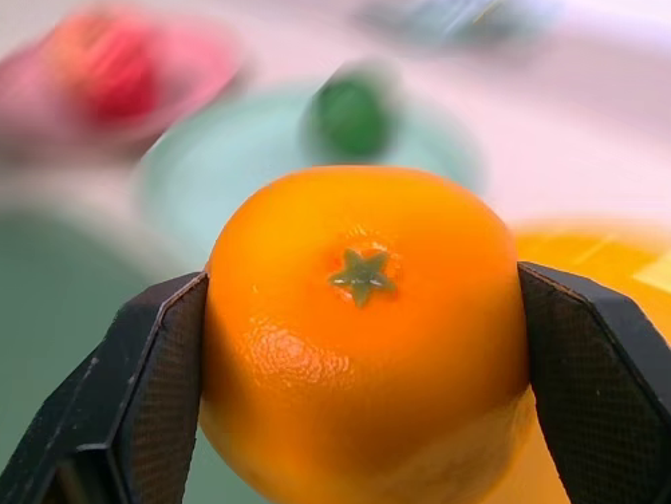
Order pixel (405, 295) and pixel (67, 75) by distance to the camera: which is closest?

Pixel (405, 295).

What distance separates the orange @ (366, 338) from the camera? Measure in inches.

~3.3 inches.

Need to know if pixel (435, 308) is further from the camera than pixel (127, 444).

Yes.

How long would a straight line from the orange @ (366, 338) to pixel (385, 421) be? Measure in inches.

~0.5 inches.

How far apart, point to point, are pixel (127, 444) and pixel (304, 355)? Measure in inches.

~1.2 inches.

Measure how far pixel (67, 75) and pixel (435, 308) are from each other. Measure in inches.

~13.4 inches.

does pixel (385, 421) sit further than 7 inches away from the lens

No.

